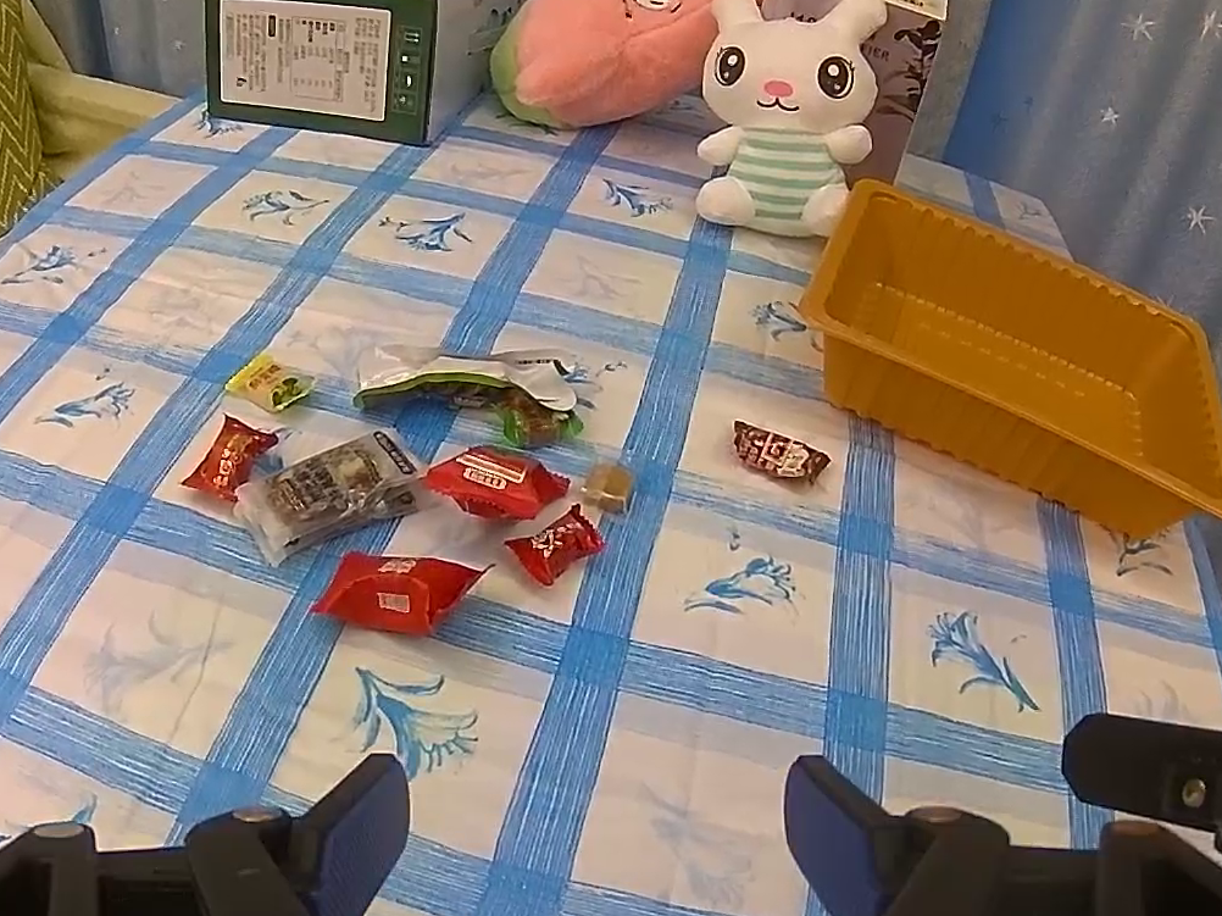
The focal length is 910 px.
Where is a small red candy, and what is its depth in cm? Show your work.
Location: (373, 590)
Opposite edges: (391, 631), (403, 557)
Apparent span = sqrt((403 - 391)^2 + (631 - 557)^2) = 75 px
Real span ≈ 3.1 cm
Distance from the camera = focal length * real span / apparent span = 910 * 3.1 / 75 = 37.6 cm
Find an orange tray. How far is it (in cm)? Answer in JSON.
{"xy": [976, 343], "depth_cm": 58.0}
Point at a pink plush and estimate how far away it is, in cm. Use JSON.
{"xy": [604, 45], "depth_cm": 62.7}
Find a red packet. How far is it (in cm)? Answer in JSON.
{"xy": [488, 481], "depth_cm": 39.0}
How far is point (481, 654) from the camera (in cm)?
37.7
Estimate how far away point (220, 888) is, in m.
0.080
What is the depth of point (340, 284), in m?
0.525
